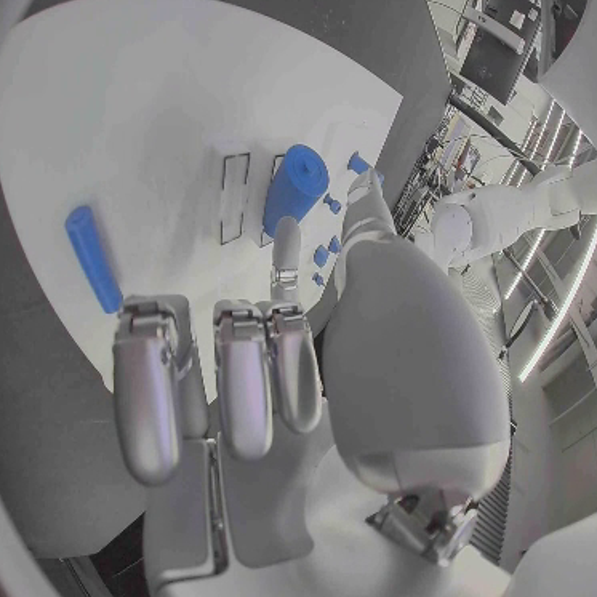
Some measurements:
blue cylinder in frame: Yes
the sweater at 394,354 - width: No sweater visible
